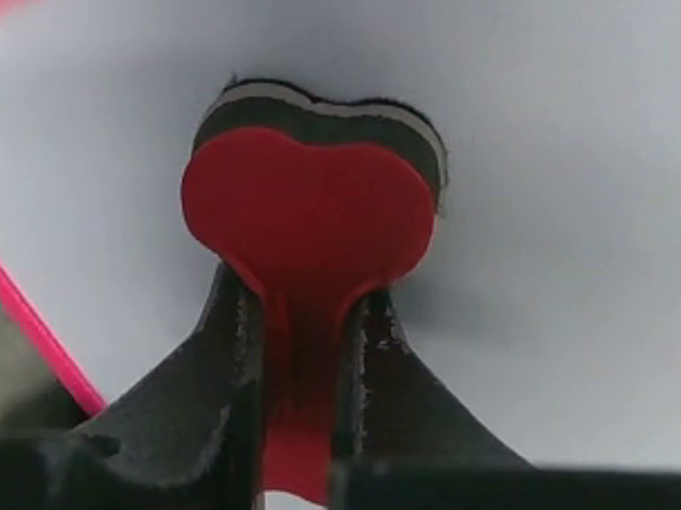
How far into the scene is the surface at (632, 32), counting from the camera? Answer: 13.2 cm
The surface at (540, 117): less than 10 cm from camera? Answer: no
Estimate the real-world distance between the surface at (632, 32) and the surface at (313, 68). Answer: 5.0 cm
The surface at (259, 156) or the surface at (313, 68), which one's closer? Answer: the surface at (259, 156)
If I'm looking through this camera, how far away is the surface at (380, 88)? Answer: 14.0 cm
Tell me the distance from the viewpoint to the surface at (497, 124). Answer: 14.1 cm
